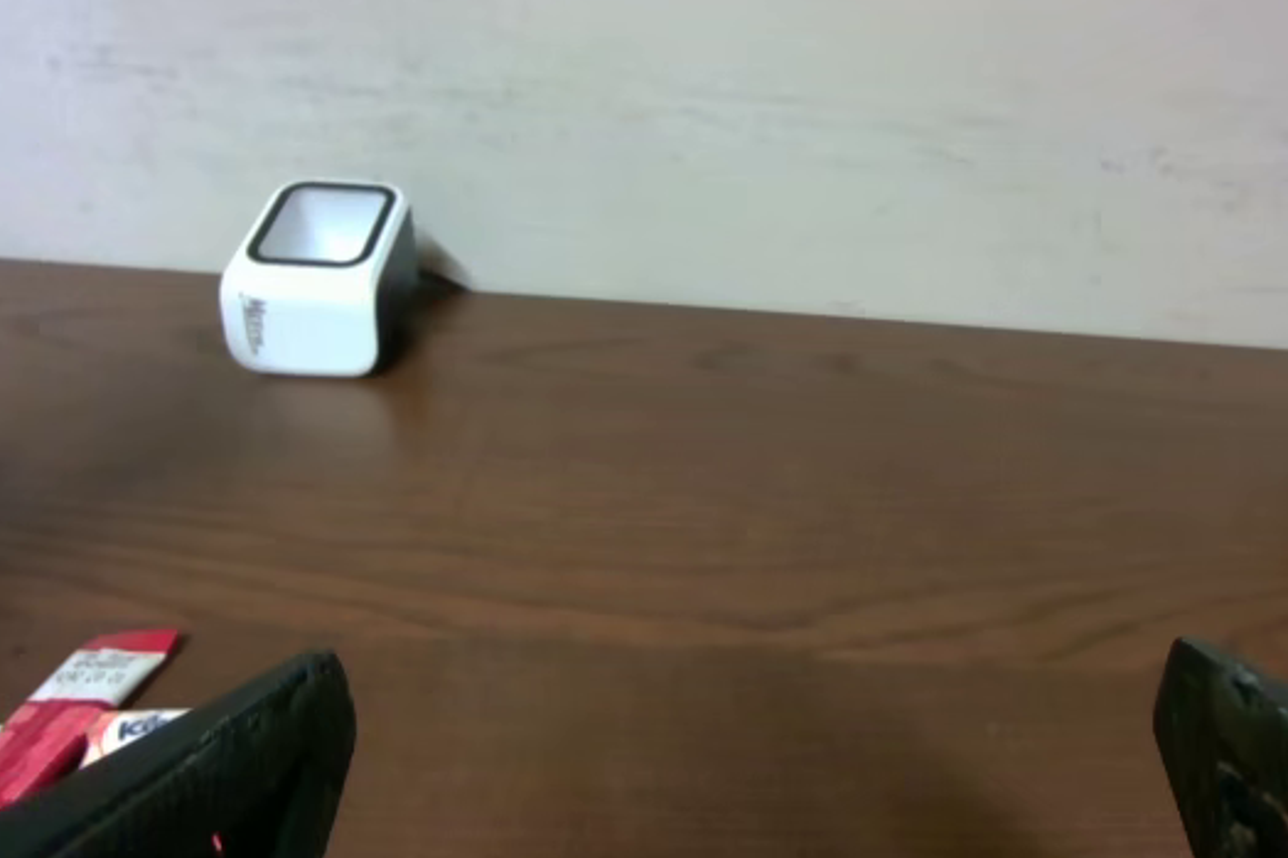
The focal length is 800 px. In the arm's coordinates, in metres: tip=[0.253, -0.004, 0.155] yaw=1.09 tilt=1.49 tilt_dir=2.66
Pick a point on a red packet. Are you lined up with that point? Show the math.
Red packet: at (28, 755)
Where the gripper would land if it went straight down: below the picture
Offset right in the picture: about -0.215 m
Offset up in the picture: about 0.097 m
Picture right, in the arm's axes = (cos(yaw), sin(yaw)) = (cos(1.09), sin(1.09)) = (0.462, 0.887)
Picture up, in the arm's axes = (-sin(yaw), cos(yaw)) = (-0.887, 0.462)
Move = offset right * picture right + offset up * picture up = -0.215 * (0.462, 0.887) + 0.097 * (-0.887, 0.462) = (-0.185, -0.146) m
Target = tip + move = (0.253, -0.004) + (-0.185, -0.146) = (0.068, -0.150) m
Length of the move = sqrt((-0.185)^2 + (-0.146)^2) = 0.236 m
Lined up (within 0.02 m)? 0.236 >= 0.02, so no
